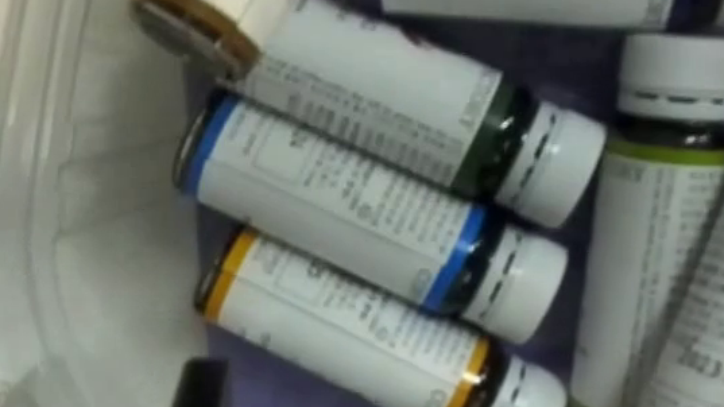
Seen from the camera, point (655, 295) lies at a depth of 0.178 m.
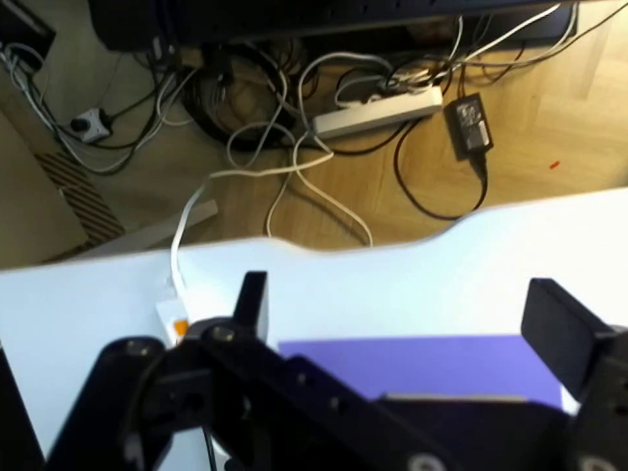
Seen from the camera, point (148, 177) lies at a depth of 1.427 m.
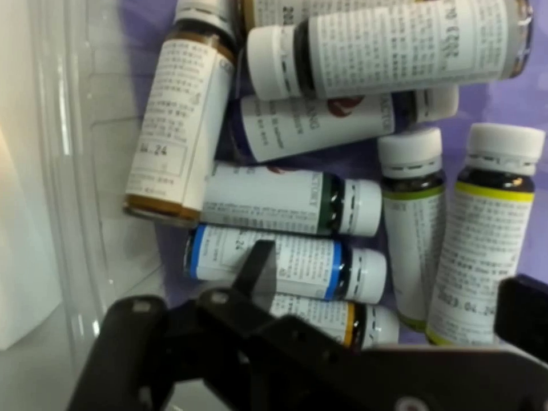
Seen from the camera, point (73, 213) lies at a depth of 0.188 m.
